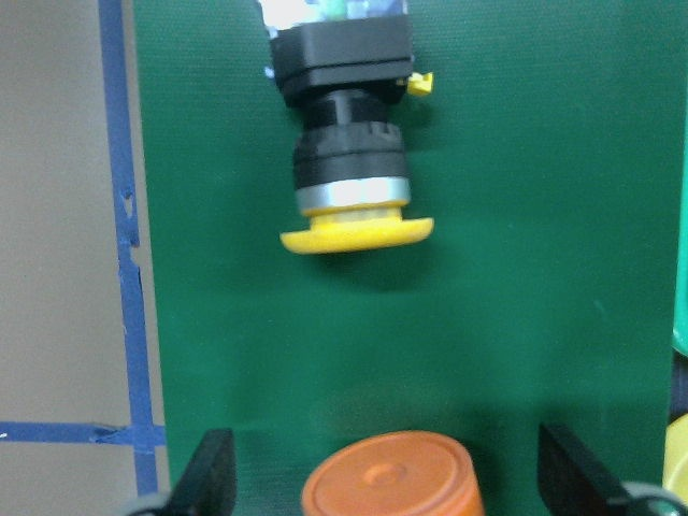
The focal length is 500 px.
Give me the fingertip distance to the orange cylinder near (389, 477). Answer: About 28 mm straight-line.
